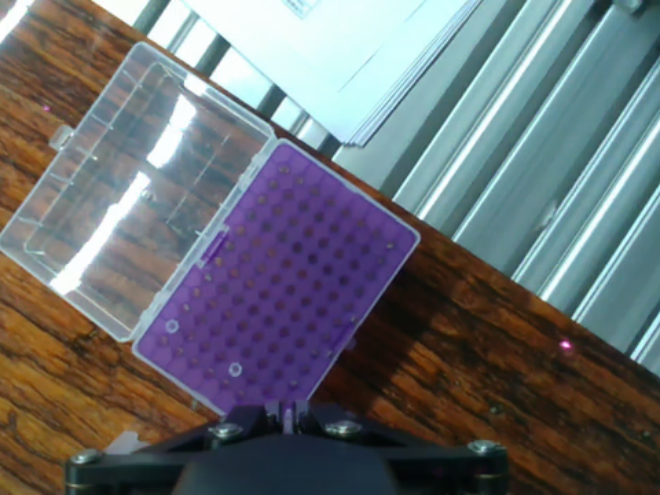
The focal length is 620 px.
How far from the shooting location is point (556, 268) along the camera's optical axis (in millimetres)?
348

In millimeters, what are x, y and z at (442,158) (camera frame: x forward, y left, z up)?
(343, -61, 49)

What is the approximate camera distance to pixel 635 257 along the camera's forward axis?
351mm

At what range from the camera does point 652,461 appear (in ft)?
1.144

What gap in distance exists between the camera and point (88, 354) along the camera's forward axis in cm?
32.7

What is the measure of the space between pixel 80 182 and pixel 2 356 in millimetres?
102

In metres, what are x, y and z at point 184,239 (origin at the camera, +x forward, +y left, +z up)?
(0.330, 0.078, 0.004)

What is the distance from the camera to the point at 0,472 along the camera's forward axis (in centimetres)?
32.4

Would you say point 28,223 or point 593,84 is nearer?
point 28,223

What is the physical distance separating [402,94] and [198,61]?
0.112 m

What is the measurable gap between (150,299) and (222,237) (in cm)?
6.9

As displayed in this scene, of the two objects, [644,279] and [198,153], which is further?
[644,279]

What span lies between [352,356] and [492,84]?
167 millimetres

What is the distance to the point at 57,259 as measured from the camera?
0.319 meters

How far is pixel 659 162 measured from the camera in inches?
13.86

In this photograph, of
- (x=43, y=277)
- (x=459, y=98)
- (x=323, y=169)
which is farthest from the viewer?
(x=459, y=98)

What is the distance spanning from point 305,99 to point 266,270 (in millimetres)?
103

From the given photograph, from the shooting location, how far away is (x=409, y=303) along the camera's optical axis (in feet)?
1.112

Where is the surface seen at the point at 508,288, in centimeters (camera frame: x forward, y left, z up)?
(34.4, -9.6, -2.2)

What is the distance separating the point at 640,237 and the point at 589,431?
10.9cm

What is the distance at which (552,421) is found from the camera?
1.130 feet

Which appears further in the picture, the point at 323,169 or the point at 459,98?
the point at 459,98

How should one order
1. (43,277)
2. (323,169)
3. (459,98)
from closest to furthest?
(323,169), (43,277), (459,98)
